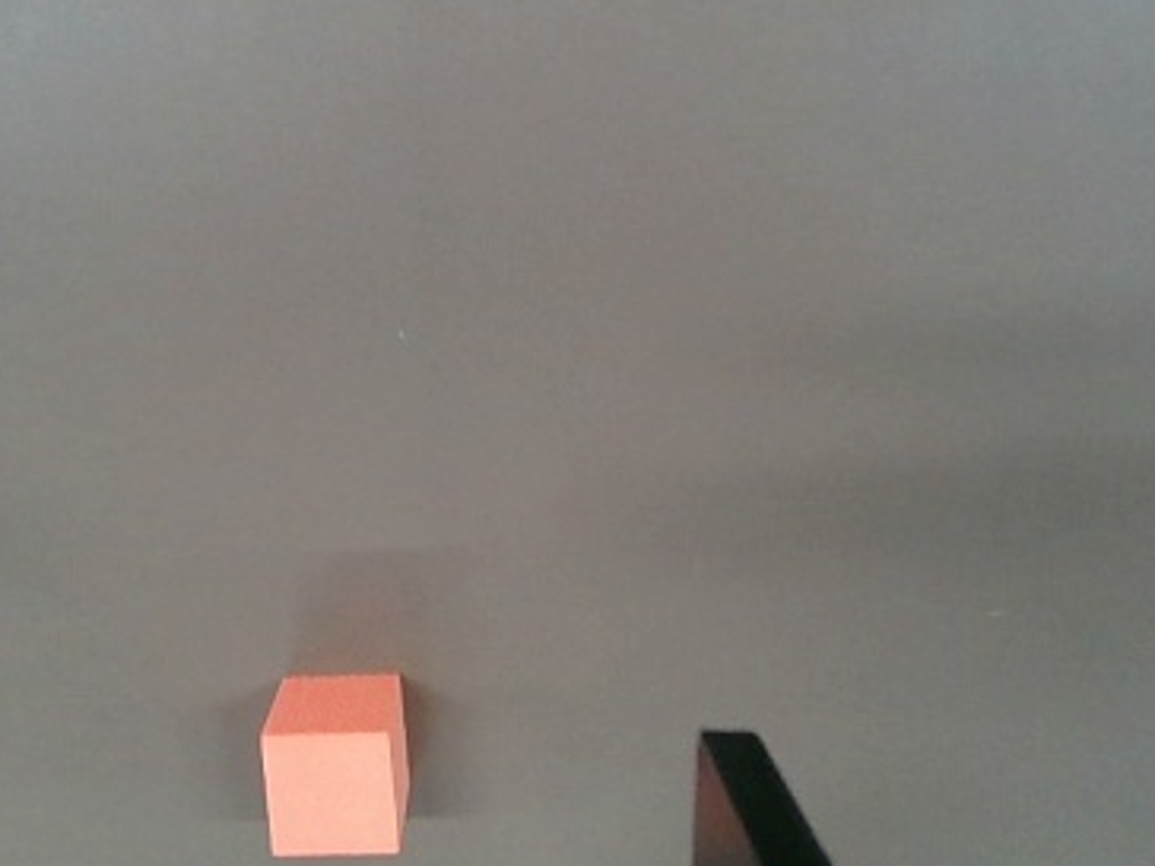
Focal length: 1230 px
### If the orange block seen at (334, 759) were pushed a little toward the left edge of the frame, would it get farther from the centre?
Options: no | yes
yes

### To tow the orange block seen at (334, 759) toward the nearer side edge of the picture, do you pull it left?
Options: no | yes
yes

